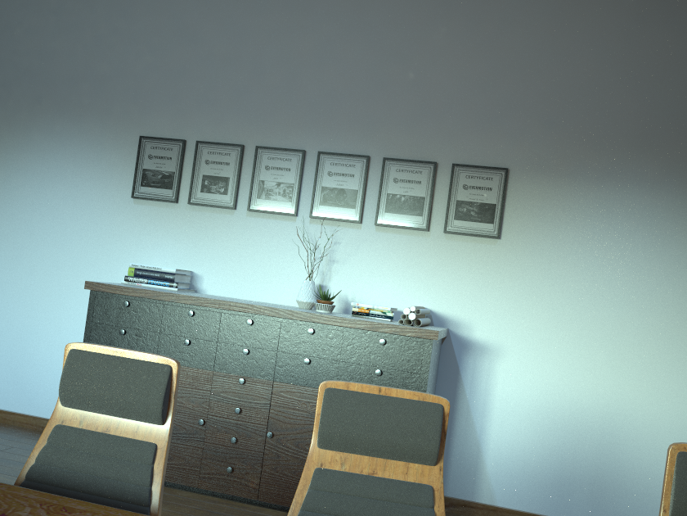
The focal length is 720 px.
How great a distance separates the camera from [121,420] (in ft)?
7.26

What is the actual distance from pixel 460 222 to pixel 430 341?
1.08m

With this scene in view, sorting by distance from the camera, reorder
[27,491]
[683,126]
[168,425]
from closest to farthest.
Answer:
[27,491] → [168,425] → [683,126]

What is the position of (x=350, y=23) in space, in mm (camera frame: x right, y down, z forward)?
(50, -1703, 5311)

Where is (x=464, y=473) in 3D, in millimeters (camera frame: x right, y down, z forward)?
(825, 1459, 4906)

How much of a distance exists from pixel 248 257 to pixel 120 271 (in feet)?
3.42

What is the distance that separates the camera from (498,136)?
16.5 ft

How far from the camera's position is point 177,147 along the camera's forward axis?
551cm

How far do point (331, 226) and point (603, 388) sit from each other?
7.03ft

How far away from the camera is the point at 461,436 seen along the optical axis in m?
4.93

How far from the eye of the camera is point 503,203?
4.96 m

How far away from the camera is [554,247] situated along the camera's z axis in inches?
193

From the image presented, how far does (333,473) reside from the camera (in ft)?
6.99

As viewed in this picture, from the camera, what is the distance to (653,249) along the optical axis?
4761 mm

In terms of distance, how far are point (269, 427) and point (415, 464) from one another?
8.05ft

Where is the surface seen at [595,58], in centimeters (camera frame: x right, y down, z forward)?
(169, -133, 492)

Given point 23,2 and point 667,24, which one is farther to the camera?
point 23,2

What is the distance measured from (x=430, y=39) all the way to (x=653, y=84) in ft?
4.97

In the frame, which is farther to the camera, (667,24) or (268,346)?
(667,24)

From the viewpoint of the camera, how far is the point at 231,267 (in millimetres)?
5369

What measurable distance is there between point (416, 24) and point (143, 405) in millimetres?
3860

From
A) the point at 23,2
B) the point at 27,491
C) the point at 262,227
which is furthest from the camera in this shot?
the point at 23,2

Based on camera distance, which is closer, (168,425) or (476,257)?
(168,425)
